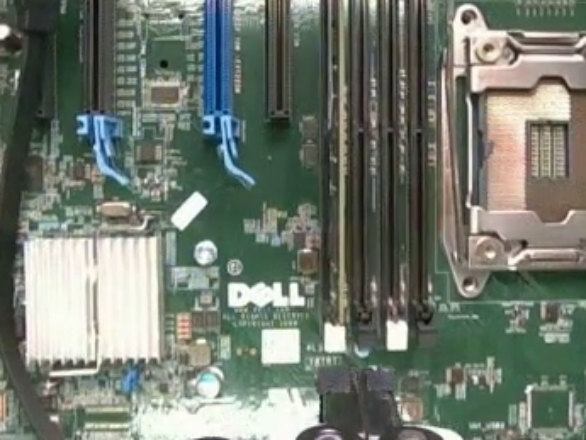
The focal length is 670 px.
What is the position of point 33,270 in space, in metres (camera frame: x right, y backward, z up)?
(-0.087, -0.227, -0.017)

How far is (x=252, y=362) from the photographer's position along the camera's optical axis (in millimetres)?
236

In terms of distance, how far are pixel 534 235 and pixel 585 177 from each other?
2.8cm

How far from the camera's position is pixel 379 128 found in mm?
231

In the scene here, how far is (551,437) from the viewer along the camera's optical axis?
24.1 cm

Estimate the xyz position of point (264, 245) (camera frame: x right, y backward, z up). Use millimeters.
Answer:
(-10, -235, -9)

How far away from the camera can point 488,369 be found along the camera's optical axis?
0.783ft

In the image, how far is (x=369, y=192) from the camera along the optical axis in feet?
0.761

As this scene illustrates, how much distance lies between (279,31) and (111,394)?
0.454 ft

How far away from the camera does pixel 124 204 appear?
0.757ft

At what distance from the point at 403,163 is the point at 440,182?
1.5cm

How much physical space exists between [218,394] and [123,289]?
49 millimetres

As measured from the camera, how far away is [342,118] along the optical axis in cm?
23.1

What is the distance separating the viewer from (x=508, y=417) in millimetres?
240

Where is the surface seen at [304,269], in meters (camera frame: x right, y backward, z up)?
(0.004, -0.234, -0.017)

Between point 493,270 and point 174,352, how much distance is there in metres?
0.116

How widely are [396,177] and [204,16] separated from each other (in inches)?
3.38

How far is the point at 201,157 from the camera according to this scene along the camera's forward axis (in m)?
0.233
